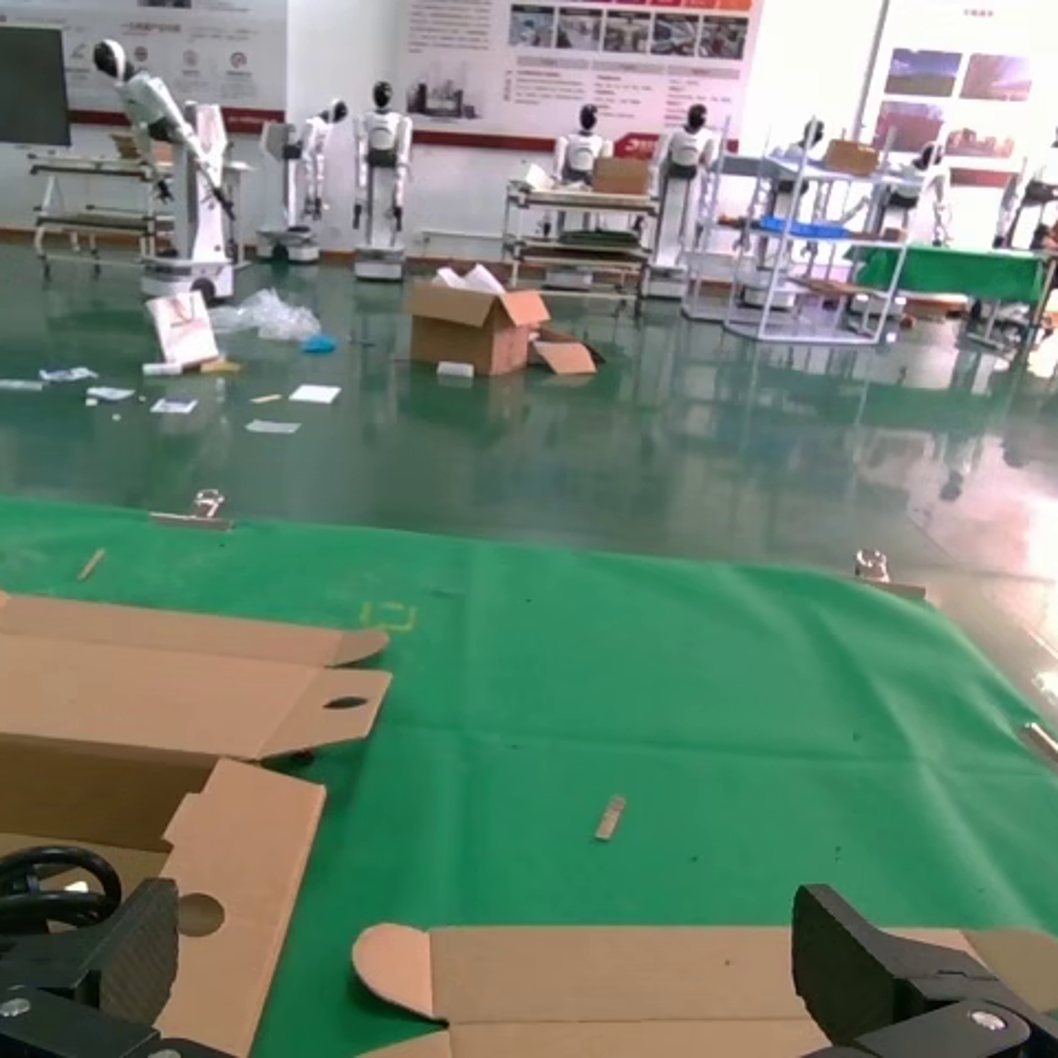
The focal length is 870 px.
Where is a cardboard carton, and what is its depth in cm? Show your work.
Location: (477, 329)
Edges: (413, 324), (527, 334)
Size in the image = sqrt((527 - 413)^2 + (334 - 324)^2) = 114 px
Physical size ≈ 56.7 cm
Distance = focal length * physical size / size in the image = 870 * 56.7 / 114 = 432.7 cm
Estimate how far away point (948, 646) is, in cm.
62.2
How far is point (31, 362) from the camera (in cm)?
392.0
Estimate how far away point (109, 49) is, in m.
4.829
